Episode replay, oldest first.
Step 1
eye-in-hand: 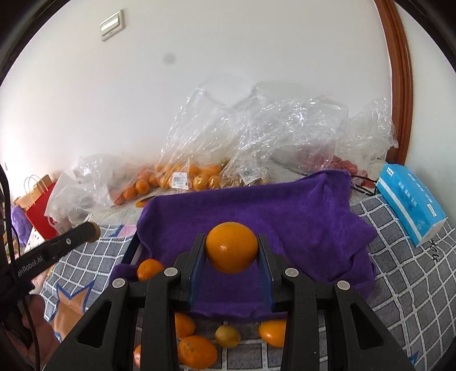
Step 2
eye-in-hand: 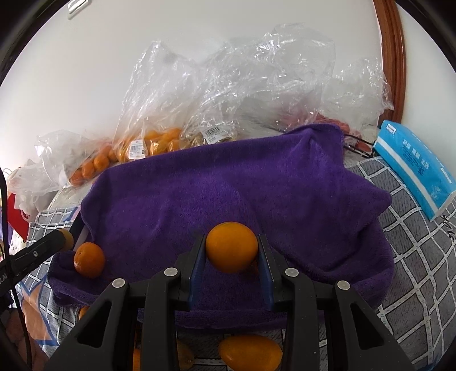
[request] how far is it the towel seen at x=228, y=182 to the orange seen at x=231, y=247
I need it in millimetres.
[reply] 124
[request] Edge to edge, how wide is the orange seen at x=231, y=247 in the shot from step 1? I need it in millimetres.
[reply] 32
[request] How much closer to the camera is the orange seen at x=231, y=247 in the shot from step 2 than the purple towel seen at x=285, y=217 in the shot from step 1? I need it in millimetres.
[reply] 176
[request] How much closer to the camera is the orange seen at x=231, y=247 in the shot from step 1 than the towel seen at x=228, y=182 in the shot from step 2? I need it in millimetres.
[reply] 115
